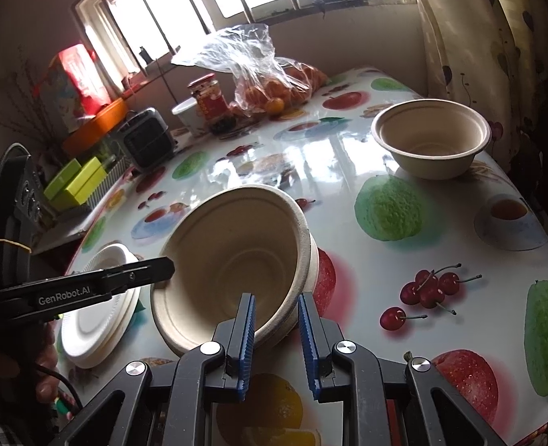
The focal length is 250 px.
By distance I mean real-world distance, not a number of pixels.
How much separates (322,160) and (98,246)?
17.04 inches

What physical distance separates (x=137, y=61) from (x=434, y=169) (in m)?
0.945

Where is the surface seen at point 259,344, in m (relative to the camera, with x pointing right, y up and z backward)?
(-0.008, -0.062, -0.117)

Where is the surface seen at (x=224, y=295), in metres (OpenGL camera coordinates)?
(-0.041, -0.059, -0.196)

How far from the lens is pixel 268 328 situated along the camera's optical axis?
4.54 inches

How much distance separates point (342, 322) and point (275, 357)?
0.055m

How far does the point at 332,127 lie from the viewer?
0.367 meters

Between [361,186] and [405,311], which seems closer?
[405,311]

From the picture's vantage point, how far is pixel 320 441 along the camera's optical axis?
4.22 inches

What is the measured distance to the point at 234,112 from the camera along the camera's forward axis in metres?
0.521

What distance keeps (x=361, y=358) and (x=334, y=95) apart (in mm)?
526

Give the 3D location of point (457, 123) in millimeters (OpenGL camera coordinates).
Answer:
(208, 116, -208)

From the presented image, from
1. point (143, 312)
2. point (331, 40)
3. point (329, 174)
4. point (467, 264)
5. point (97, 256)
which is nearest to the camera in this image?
point (467, 264)

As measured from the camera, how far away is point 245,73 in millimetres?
473

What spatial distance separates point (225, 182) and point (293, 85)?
0.888 ft

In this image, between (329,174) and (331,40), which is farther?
(331,40)

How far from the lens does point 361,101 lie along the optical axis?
0.401 m

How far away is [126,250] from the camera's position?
0.282 metres

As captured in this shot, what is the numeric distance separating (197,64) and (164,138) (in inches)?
7.97

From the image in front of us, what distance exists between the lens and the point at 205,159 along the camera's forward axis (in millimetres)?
448

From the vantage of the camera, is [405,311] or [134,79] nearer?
[405,311]

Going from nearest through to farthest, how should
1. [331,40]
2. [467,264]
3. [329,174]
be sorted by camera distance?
[467,264], [329,174], [331,40]

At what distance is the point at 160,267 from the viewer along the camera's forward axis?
17.1 cm
